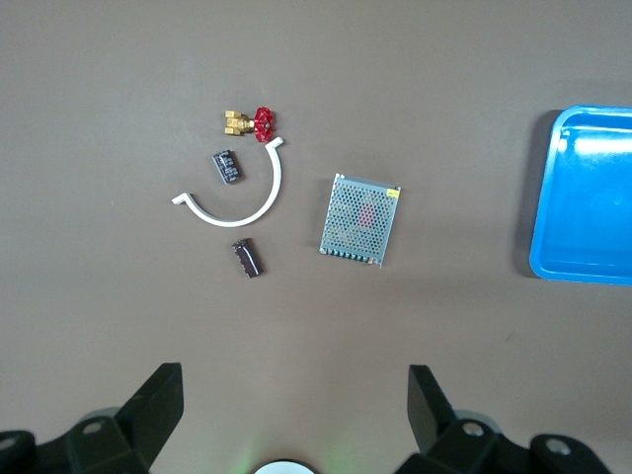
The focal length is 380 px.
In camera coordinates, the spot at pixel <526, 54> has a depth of 0.568 m.
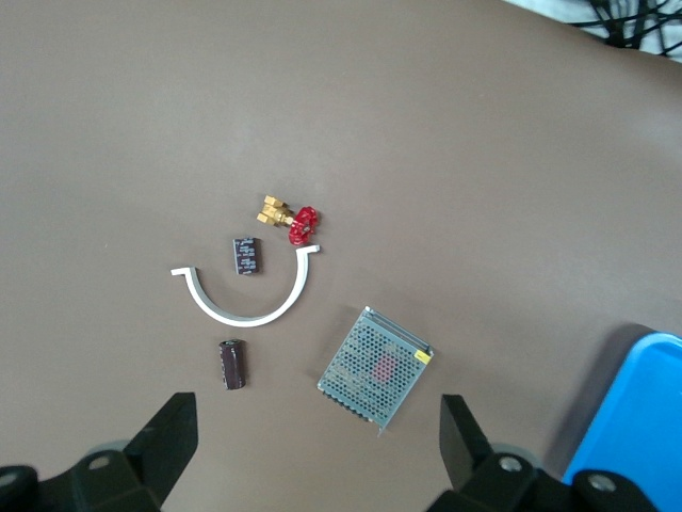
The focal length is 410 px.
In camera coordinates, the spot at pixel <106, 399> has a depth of 0.592 m.
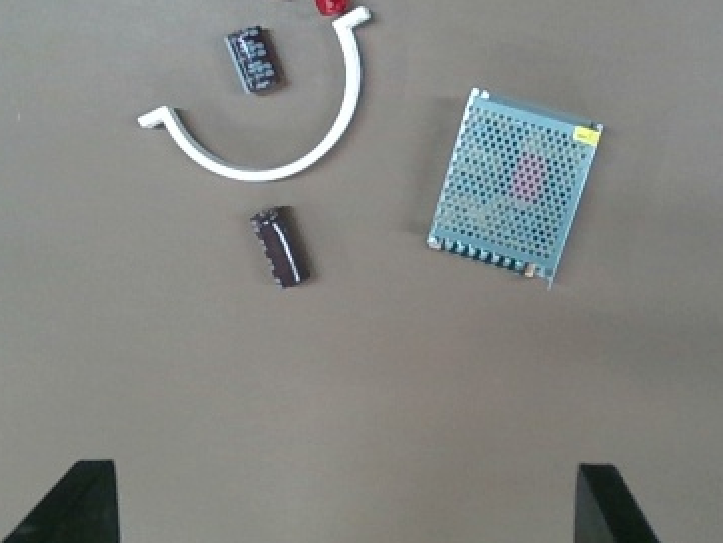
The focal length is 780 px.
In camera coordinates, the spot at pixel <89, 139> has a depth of 0.640 m.
